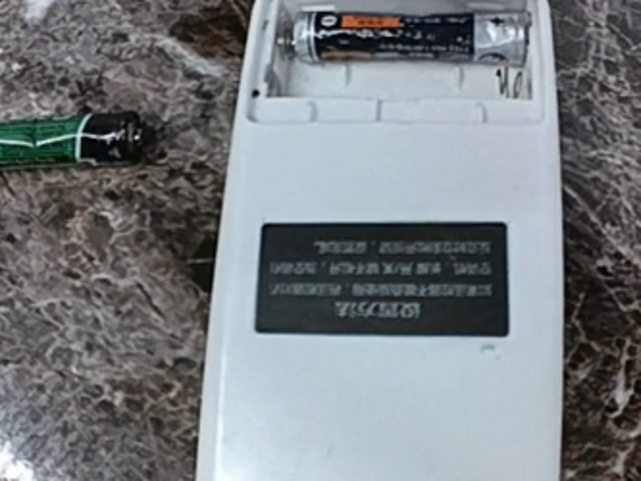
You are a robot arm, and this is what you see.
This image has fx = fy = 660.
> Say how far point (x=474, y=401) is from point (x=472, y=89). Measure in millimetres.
I get 52 mm.
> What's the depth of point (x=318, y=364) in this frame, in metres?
Point (x=318, y=364) sits about 0.092 m away.
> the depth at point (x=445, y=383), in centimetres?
Close to 8.9 cm.
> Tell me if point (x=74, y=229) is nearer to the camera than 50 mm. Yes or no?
No
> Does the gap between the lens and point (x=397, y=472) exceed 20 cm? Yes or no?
No
